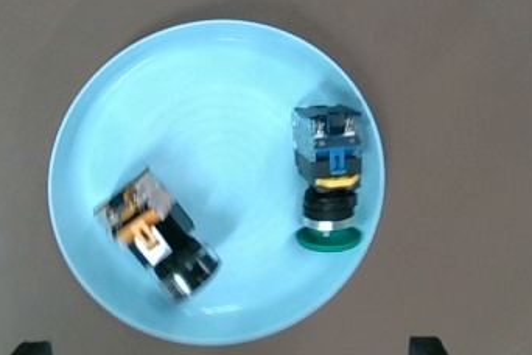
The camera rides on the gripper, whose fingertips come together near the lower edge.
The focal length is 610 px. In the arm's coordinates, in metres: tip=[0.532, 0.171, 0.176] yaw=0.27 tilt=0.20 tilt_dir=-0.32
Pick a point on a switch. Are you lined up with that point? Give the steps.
Switch: pixel (156, 235)
Spot straight below the gripper: (198, 171)
Offset right in the picture: about -0.025 m
Offset up in the picture: about -0.022 m
Picture right, in the arm's axes = (cos(yaw), sin(yaw)) = (cos(0.27), sin(0.27)) = (0.964, 0.267)
Picture up, in the arm's axes = (-sin(yaw), cos(yaw)) = (-0.267, 0.964)
Move = offset right * picture right + offset up * picture up = -0.025 * (0.964, 0.267) + (-0.022) * (-0.267, 0.964) = (-0.018, -0.028) m
New position = tip + move = (0.532, 0.171) + (-0.018, -0.028) = (0.514, 0.143) m
Distance to move = sqrt((-0.018)^2 + (-0.028)^2) = 0.033 m
Lined up (within 0.02 m)? 0.033 >= 0.02, so no
